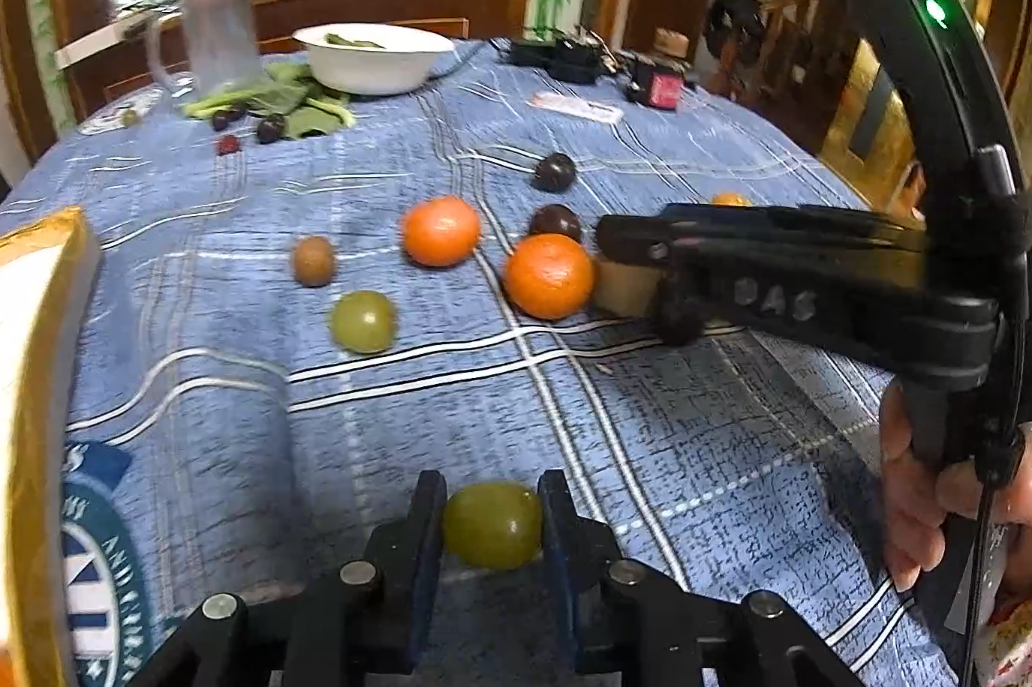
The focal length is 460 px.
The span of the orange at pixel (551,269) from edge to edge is 35 millimetres.
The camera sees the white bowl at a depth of 332 millimetres.
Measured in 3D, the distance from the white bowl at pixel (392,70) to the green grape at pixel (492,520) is 377 millimetres.
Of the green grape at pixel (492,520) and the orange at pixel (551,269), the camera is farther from the orange.
